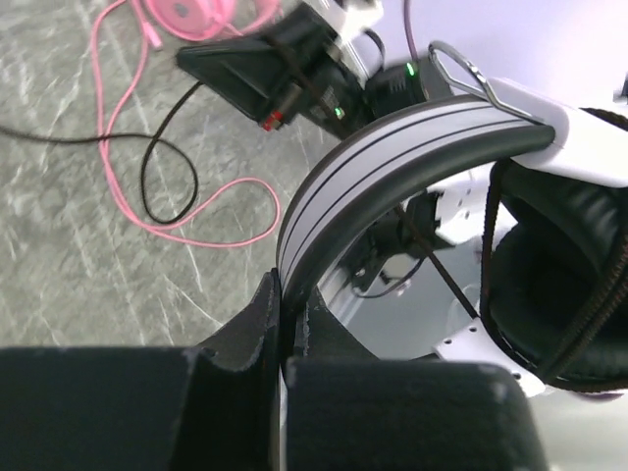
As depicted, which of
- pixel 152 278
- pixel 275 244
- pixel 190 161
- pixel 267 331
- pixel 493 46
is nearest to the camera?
pixel 267 331

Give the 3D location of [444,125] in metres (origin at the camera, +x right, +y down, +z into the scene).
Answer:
(0.036, -0.031, 0.104)

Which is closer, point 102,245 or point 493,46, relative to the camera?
point 102,245

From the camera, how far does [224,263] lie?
48.0 cm

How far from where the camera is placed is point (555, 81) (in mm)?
631

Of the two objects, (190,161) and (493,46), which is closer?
(190,161)

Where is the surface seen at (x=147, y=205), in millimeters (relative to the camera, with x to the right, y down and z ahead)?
(-186, -36, 430)

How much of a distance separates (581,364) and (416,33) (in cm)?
69.3

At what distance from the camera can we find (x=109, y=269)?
0.40 metres

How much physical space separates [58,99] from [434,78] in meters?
0.37

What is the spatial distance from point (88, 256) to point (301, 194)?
34.4 cm

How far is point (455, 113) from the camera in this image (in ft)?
0.35

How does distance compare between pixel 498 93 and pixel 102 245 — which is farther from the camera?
pixel 102 245

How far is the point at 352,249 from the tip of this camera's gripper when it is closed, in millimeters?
478

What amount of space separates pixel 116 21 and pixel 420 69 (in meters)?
0.35

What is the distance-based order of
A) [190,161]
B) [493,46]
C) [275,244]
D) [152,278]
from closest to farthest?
[152,278] < [190,161] < [275,244] < [493,46]

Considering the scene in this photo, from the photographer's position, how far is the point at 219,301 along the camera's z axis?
468 millimetres

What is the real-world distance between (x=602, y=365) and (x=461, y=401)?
0.544ft

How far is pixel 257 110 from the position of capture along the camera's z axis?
0.34 meters

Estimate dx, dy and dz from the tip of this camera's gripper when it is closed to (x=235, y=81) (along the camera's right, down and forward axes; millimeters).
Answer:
(-60, -151, 178)

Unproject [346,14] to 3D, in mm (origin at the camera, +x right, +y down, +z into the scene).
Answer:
(28, -186, 317)

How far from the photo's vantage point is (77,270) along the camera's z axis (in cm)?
37.7

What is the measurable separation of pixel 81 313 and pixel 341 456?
0.42 meters

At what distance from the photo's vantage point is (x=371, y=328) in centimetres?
63.1

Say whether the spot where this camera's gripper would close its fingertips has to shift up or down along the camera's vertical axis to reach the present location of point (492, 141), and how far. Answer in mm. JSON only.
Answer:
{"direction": "up", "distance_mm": 42}

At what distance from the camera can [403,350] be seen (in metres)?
0.68

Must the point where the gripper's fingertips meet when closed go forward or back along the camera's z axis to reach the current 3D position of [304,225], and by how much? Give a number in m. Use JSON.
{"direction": "back", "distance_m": 0.034}
